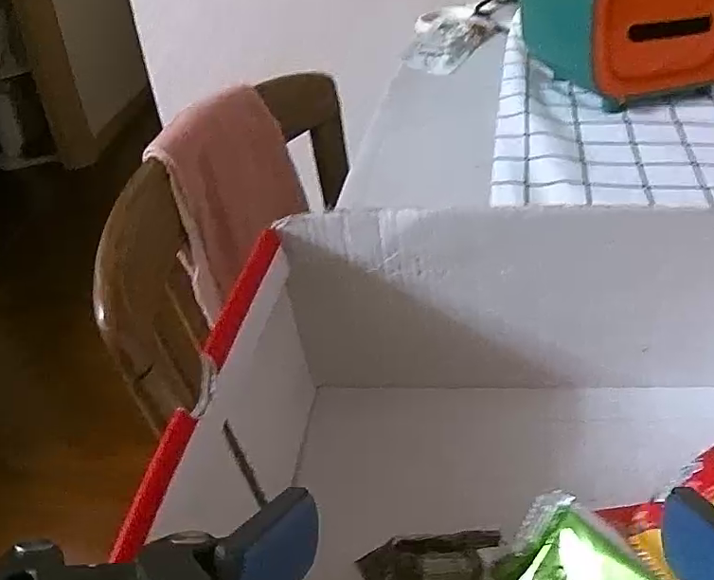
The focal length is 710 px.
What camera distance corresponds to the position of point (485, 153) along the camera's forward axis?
1.929ft

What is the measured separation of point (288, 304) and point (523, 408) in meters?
0.133

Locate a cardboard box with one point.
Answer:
(554,305)

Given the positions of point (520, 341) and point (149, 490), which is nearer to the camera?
point (149, 490)

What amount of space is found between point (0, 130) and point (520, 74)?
2790 mm

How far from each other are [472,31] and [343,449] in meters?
0.635

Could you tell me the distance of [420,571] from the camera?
10.05 inches

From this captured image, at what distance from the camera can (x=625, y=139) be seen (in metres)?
0.575

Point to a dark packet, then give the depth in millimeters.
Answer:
[431, 570], 255 millimeters

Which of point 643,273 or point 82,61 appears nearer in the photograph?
point 643,273

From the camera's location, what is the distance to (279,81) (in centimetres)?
75.1

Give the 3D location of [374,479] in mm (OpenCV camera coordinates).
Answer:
(7, 93, 343)

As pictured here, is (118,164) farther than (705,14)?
Yes

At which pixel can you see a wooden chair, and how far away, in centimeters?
(133, 264), 53.5 centimeters

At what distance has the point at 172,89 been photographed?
1172mm

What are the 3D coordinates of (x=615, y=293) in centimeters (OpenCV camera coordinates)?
(12.3, 0.1, 32.4)

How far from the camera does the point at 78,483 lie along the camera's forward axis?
1380 mm

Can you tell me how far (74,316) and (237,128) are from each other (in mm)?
1367

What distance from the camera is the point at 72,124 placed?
2561mm

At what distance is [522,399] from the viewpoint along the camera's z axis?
363mm
